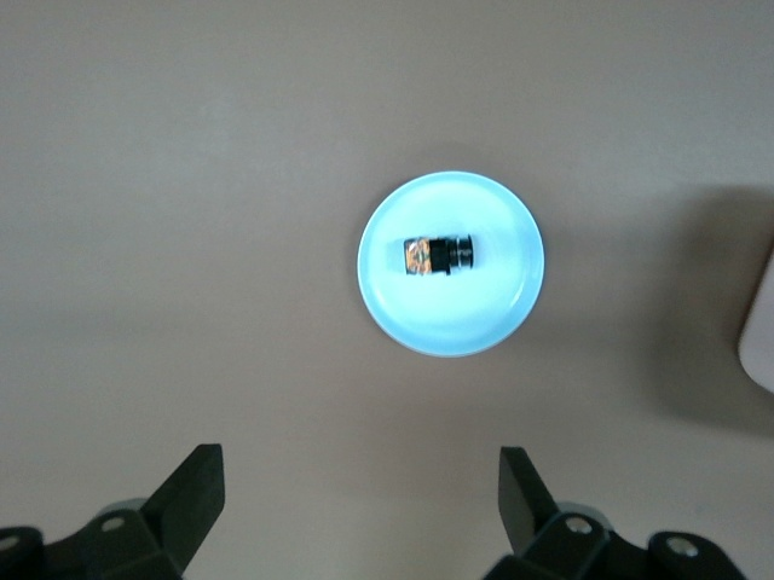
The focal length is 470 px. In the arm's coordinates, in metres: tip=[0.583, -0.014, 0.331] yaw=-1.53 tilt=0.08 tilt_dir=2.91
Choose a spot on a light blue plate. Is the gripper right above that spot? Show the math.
Light blue plate: pixel (439, 314)
Where the gripper would land: (388, 302)
Offset right in the image ≈ 0.054 m
Offset up in the image ≈ -0.013 m
Image right, in the arm's axes = (cos(yaw), sin(yaw)) = (cos(-1.53), sin(-1.53)) = (0.041, -0.999)
Image up, in the arm's axes = (-sin(yaw), cos(yaw)) = (0.999, 0.041)
Move = offset right × image right + offset up × image up = 0.054 × (0.041, -0.999) + (-0.013) × (0.999, 0.041) = (-0.011, -0.054) m
Goal = tip + move = (0.583, -0.014) + (-0.011, -0.054) = (0.572, -0.068) m
Distance to move = √((-0.011)² + (-0.054)²) = 0.055 m
Lined up (within 0.02 m)? 0.055 ≥ 0.02, so no
